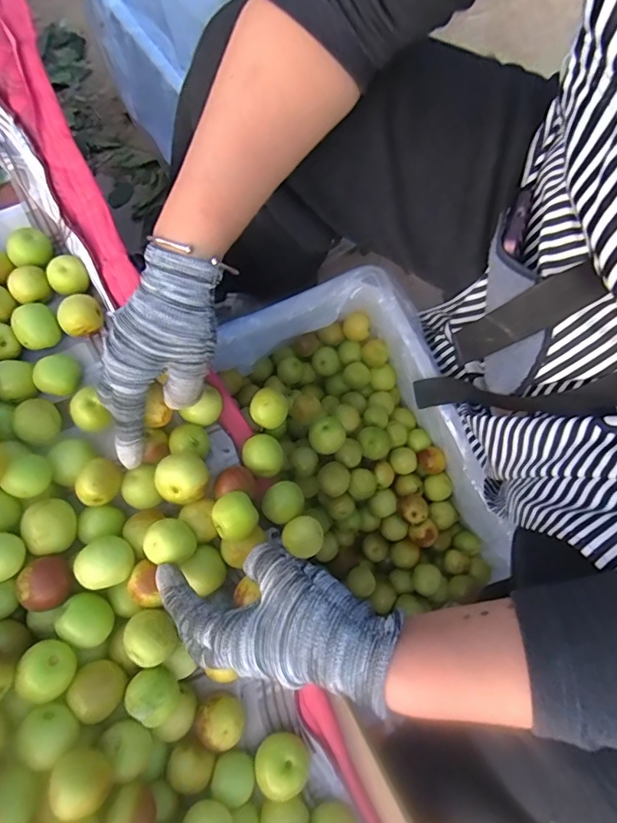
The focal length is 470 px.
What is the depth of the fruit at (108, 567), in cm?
32.2
